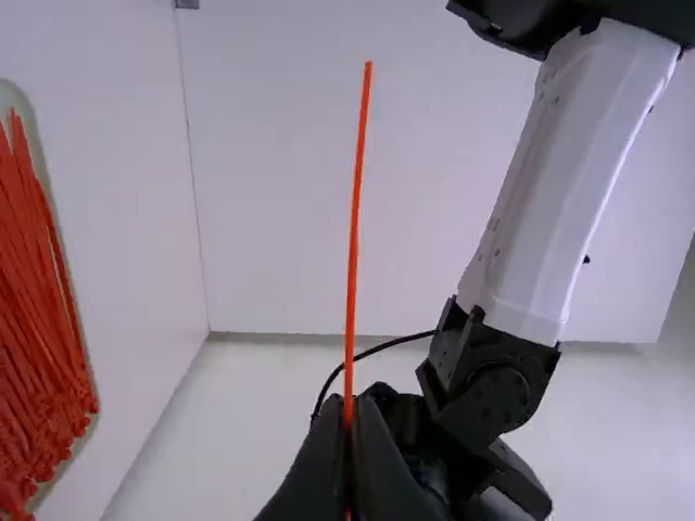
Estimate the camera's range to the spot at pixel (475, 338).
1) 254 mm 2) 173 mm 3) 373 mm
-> 1
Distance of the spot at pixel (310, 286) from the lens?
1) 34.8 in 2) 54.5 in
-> 1
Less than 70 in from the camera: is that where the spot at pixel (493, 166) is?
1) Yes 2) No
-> 1
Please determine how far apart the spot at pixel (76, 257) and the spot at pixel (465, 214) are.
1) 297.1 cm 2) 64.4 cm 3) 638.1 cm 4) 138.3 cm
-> 2
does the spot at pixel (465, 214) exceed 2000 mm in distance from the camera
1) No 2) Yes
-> 1
